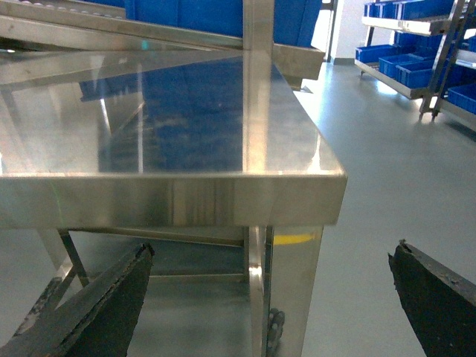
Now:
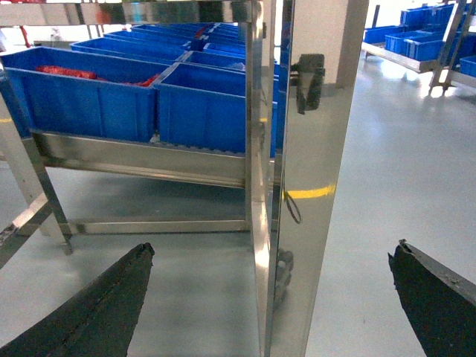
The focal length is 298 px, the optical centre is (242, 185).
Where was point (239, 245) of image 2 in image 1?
[239, 295]
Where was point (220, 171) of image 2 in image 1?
[222, 233]
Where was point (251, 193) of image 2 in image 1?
[249, 259]
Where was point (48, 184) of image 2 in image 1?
[73, 250]
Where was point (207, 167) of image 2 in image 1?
[211, 230]
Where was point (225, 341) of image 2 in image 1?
out of view
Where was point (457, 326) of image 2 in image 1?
on the gripper
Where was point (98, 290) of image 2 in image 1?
on the gripper
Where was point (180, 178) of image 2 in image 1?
[186, 238]
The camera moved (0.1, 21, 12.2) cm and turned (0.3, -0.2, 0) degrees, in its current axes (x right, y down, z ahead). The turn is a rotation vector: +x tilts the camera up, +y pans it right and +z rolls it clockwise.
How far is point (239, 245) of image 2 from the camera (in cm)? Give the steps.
Same point in image 1: (239, 295)
Lens distortion: small
With the camera's turn undone = (239, 295) rotated by (-0.3, 0.2, 0) degrees = (240, 297)
Disparity in y = 297 - 245 = 52 px
Pixels from centre = 297 - 185 = 112 px
Depth = (focal length * move down - pixels from centre * move ahead) / disparity = (298 * 21 - 112 * 12.2) / 52 = (6258 - 1366.4) / 52 = 4891.6 / 52 = 94.1 cm
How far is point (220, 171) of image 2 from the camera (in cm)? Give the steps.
Same point in image 1: (222, 233)
Lens distortion: small
With the camera's turn undone = (222, 233) rotated by (-0.3, 0.2, 0) degrees = (223, 235)
Disparity in y = 235 - 171 = 64 px
Pixels from centre = 235 - 185 = 50 px
Depth = (focal length * move down - pixels from centre * move ahead) / disparity = (298 * 21 - 50 * 12.2) / 64 = (6258 - 610) / 64 = 5648 / 64 = 88.2 cm
